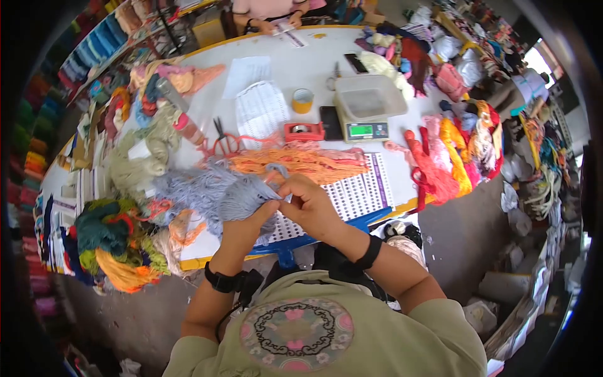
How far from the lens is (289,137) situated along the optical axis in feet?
2.259

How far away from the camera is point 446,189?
0.688 meters

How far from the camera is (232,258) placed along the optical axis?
28.3 centimetres

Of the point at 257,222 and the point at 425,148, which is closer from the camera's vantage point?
the point at 257,222

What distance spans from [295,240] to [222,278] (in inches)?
15.06

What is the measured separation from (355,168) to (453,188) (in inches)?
19.88

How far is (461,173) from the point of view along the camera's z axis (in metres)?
0.685

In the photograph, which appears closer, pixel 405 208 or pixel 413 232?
pixel 405 208

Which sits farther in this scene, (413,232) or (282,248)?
(413,232)

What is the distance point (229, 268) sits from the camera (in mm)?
286

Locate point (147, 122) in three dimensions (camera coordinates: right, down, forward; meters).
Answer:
(-0.745, -0.320, 0.670)

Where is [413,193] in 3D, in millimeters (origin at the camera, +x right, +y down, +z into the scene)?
(457, 20, 703)

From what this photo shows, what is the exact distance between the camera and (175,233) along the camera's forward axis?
1.887 feet

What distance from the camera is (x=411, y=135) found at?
724 mm

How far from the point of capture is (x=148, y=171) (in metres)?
0.578

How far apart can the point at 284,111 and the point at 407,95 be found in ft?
2.110

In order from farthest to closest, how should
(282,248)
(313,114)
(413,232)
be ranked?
(413,232) > (313,114) > (282,248)

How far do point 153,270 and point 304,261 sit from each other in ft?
2.984

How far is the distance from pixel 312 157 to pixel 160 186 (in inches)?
23.19

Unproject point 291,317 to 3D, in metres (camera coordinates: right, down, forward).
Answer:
(-0.014, 0.174, 0.221)

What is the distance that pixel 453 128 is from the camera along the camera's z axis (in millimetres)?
682

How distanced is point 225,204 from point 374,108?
65.1 centimetres

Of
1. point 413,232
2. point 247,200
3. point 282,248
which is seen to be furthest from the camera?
point 413,232
